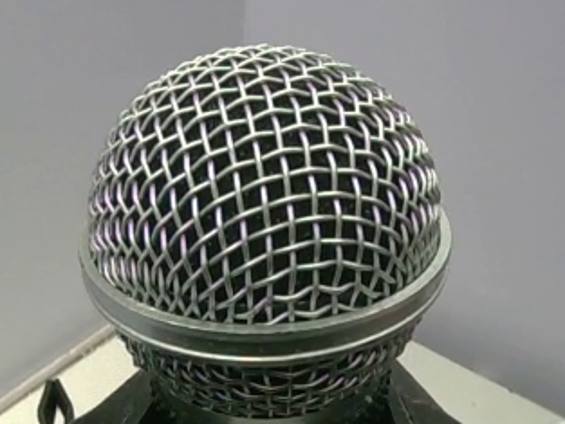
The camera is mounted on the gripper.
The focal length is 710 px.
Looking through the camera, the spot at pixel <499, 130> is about 28.5 inches away.
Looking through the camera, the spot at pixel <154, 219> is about 3.4 inches away.
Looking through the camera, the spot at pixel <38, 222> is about 28.0 inches away.
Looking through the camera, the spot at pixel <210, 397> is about 3.7 inches away.
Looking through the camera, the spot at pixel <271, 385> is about 3.5 inches away.
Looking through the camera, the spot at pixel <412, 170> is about 3.7 inches away.
